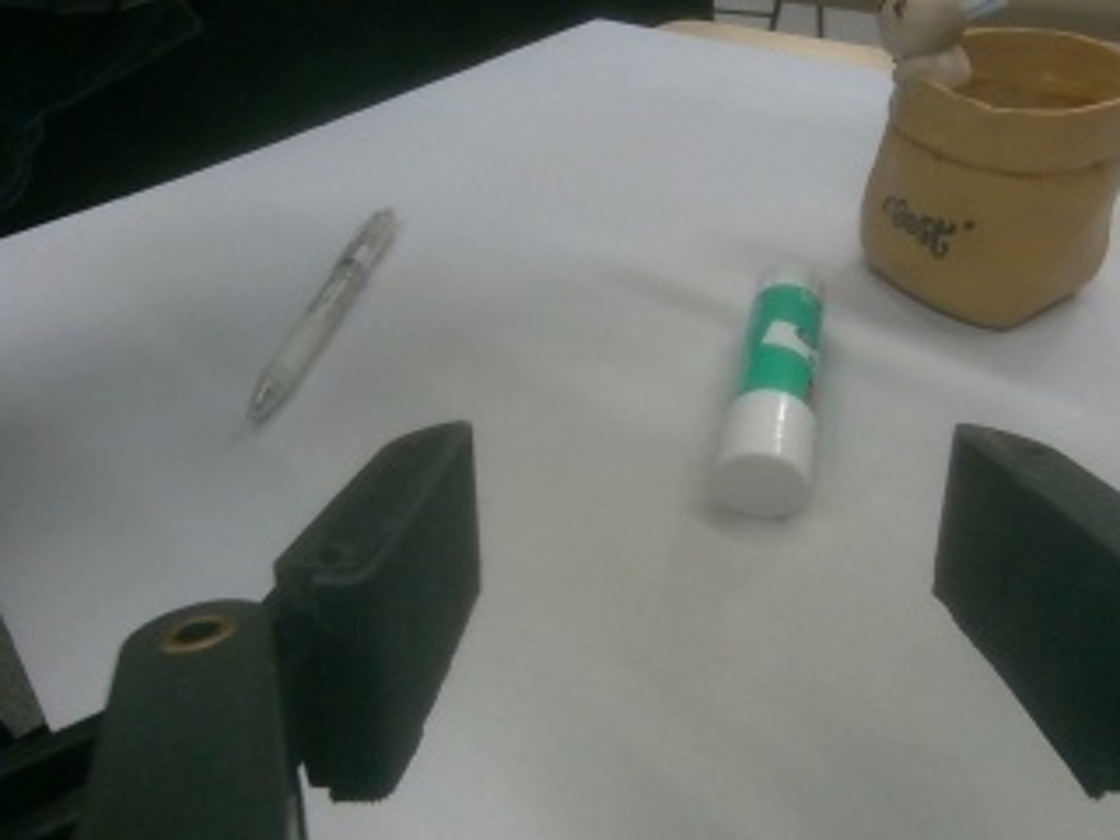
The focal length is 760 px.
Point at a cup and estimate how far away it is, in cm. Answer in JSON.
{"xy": [999, 180], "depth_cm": 23.1}
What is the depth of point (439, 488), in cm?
8.4
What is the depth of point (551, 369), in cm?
27.3
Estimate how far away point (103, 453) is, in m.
0.261
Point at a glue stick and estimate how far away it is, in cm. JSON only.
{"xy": [775, 390], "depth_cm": 21.4}
